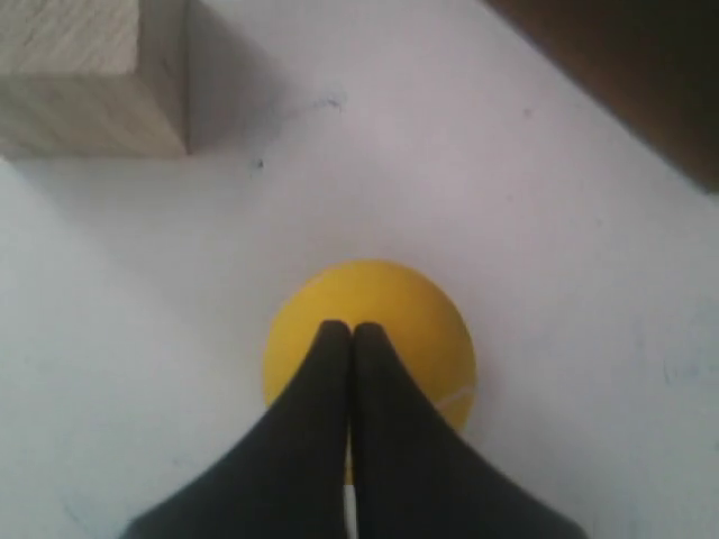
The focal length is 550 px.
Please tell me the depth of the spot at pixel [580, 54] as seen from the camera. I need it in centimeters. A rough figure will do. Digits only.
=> 21
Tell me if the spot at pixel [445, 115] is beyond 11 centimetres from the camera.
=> Yes
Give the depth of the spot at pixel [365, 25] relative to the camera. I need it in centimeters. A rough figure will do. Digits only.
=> 21
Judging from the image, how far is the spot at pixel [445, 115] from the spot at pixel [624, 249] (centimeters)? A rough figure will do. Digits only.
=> 8
